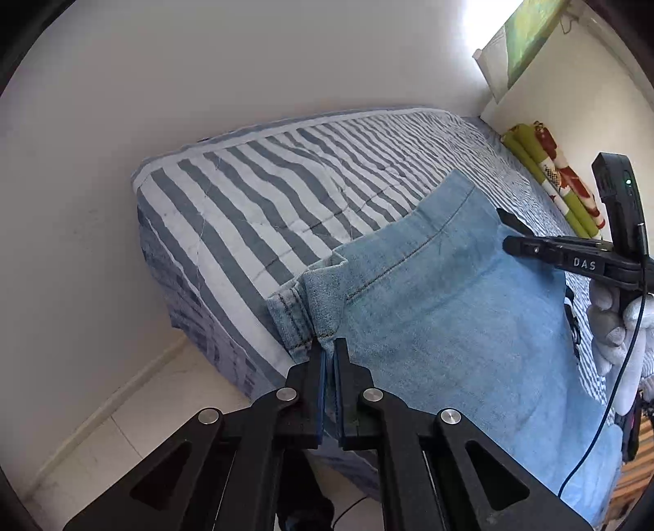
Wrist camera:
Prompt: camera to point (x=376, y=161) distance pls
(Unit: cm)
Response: 24.5 centimetres

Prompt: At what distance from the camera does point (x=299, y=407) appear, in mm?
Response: 70 millimetres

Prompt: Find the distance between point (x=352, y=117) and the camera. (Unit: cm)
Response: 29.3 centimetres

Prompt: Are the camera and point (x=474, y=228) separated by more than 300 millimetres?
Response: no

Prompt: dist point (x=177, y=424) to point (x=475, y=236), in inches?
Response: 24.2 inches

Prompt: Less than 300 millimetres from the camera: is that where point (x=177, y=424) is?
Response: no

